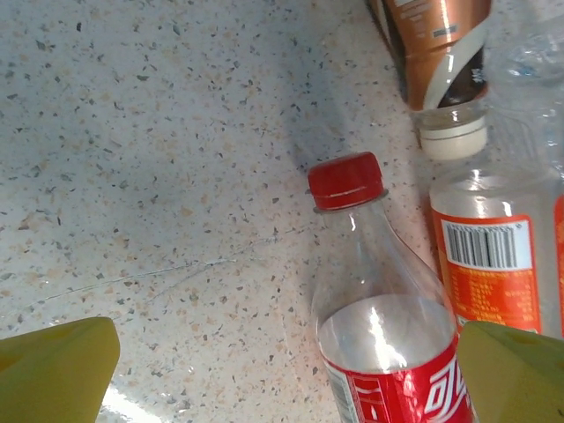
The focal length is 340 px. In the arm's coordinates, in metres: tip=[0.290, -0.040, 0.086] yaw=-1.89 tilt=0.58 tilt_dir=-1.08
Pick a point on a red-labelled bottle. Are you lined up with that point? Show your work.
Red-labelled bottle: at (384, 322)
Going straight down, the gripper lands at: (222, 274)
Error right in the picture ≈ 0.052 m
Error up in the picture ≈ -0.012 m
Picture right, in the arm's axes = (cos(yaw), sin(yaw)) = (cos(-1.89), sin(-1.89)) = (-0.314, -0.949)
Picture up, in the arm's axes = (-sin(yaw), cos(yaw)) = (0.949, -0.314)
Move = error right × picture right + error up × picture up = 0.052 × (-0.314, -0.949) + (-0.012) × (0.949, -0.314) = (-0.028, -0.046) m
Goal = tip + move = (0.290, -0.040) + (-0.028, -0.046) = (0.262, -0.086) m
Distance to move = √((-0.028)² + (-0.046)²) = 0.054 m
Lined up (within 0.02 m)? 0.054 ≥ 0.02, so no
